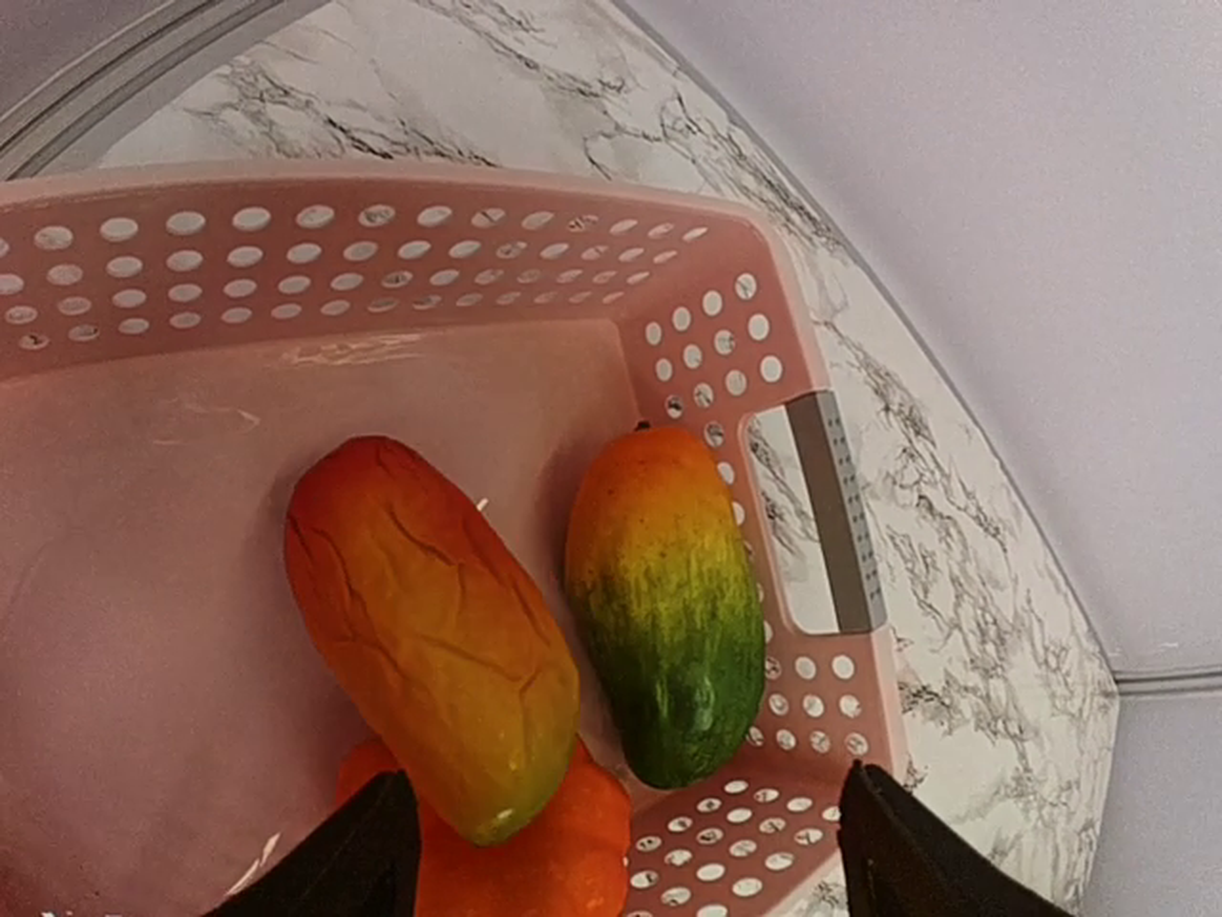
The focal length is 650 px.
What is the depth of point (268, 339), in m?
0.175
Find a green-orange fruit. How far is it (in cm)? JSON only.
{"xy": [659, 581], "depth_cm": 19.0}
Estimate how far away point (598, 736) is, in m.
0.217
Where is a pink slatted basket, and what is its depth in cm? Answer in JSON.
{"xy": [214, 323], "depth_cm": 15.3}
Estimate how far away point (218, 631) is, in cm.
15.5
